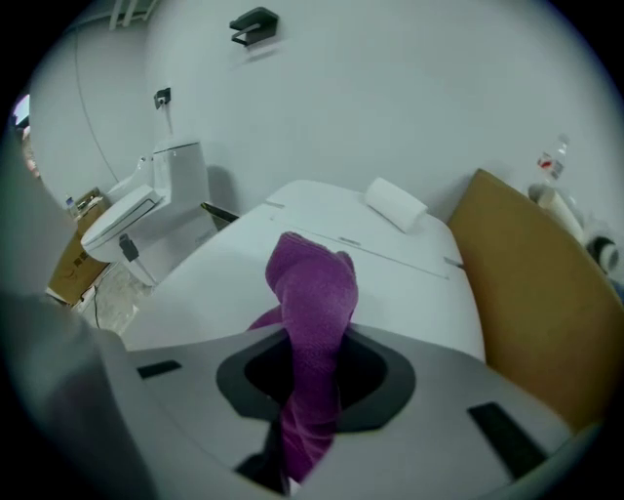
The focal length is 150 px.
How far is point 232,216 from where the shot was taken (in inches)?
37.38

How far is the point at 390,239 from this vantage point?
223 millimetres

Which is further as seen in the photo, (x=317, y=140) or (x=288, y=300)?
(x=317, y=140)

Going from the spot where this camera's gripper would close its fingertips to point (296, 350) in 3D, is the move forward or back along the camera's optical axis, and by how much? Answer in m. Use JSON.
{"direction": "back", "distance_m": 0.034}

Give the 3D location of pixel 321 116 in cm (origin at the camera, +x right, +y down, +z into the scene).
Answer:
(2.2, -43.6, 38.9)

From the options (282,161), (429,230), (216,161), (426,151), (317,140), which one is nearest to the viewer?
(429,230)

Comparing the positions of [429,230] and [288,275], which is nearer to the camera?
[288,275]

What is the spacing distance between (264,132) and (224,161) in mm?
358

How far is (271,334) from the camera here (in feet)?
0.245

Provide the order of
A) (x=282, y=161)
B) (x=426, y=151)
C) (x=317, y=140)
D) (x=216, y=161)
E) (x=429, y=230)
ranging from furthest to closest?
(x=216, y=161) → (x=282, y=161) → (x=317, y=140) → (x=426, y=151) → (x=429, y=230)

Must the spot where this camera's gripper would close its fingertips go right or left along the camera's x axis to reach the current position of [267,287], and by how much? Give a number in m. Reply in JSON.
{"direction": "left", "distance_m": 0.045}

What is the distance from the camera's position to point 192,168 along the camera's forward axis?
51.2cm

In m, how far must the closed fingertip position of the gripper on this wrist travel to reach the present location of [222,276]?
0.119

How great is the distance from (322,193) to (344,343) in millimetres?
292

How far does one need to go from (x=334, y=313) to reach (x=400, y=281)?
0.136m

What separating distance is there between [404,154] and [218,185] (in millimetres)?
1026

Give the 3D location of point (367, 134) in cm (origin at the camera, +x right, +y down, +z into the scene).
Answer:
(16.1, -35.1, 36.9)

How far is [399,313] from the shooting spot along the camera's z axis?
5.67 inches

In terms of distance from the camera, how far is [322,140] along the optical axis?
440 millimetres

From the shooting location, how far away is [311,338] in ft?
0.243

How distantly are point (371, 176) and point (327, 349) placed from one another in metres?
0.511

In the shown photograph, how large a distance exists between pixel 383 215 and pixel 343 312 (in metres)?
0.234

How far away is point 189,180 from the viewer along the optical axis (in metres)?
0.524

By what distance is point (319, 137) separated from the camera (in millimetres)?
437

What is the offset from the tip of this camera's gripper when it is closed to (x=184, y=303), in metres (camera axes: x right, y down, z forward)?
(-0.142, 0.009, 0.025)

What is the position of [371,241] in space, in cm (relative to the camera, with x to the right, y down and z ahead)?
(8.9, -1.1, 21.8)

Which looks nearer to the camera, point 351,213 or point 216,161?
point 351,213
